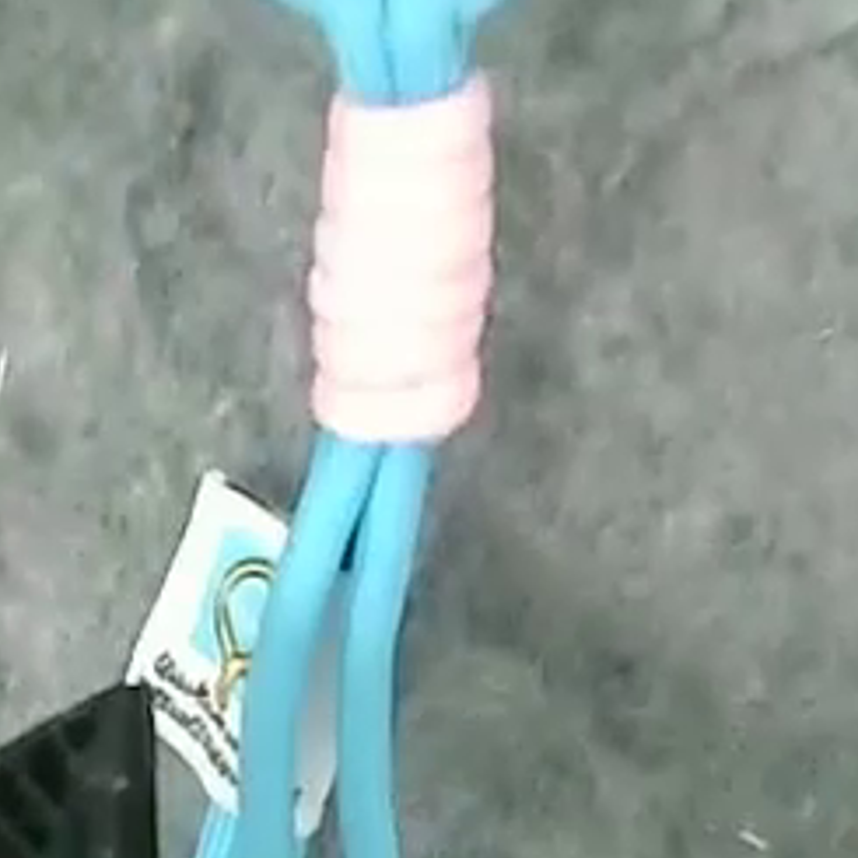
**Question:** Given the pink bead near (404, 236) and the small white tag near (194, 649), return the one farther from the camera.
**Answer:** The small white tag sits farther back.

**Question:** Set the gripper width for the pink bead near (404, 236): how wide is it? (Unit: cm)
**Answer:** roughly 1.5 cm

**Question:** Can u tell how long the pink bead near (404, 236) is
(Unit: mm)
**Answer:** Maybe 29 mm.

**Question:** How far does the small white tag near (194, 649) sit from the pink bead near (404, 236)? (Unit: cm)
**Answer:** The distance is about 5.9 cm.

